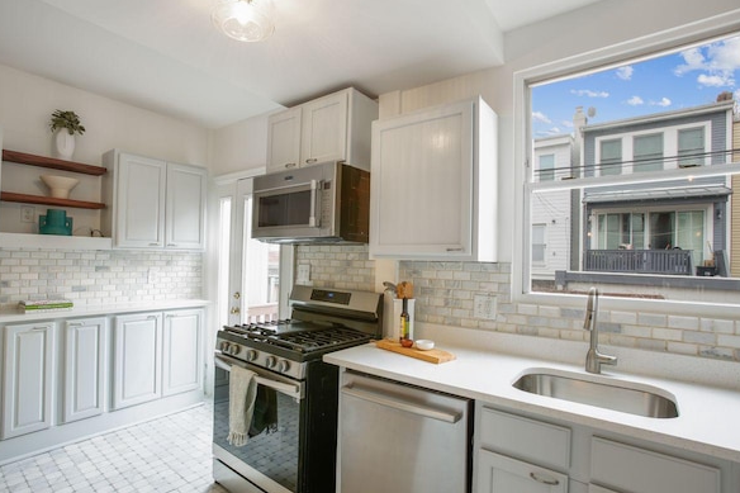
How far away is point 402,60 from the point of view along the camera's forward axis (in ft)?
6.99

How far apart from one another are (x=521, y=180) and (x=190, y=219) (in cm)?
294

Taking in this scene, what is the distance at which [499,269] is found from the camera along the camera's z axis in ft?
6.86

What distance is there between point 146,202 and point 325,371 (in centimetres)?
241

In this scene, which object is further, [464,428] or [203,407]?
[203,407]

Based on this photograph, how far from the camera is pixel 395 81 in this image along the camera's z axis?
2374 millimetres

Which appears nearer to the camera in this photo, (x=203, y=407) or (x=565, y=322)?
(x=565, y=322)

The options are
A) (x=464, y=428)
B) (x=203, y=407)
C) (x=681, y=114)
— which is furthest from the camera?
(x=203, y=407)

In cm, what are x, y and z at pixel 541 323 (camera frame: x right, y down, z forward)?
(89, 40, 195)

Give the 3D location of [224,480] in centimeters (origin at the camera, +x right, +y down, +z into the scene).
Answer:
(-86, 140, 222)

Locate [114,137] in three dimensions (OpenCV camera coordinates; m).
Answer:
(-2.22, -0.94, 3.32)

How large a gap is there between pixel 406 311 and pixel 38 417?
2631 mm

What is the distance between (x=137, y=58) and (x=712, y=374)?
3.67 m

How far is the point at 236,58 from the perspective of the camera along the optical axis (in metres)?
2.16

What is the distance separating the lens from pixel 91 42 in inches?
95.9

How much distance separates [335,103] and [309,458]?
2.03 m

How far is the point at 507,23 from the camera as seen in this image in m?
2.09

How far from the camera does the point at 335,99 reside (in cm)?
241

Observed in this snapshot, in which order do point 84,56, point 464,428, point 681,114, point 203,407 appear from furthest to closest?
point 203,407
point 84,56
point 681,114
point 464,428

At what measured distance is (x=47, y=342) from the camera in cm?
260

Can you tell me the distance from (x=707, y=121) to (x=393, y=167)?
4.71ft

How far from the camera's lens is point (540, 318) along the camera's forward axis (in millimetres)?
1951

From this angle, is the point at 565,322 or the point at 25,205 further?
the point at 25,205
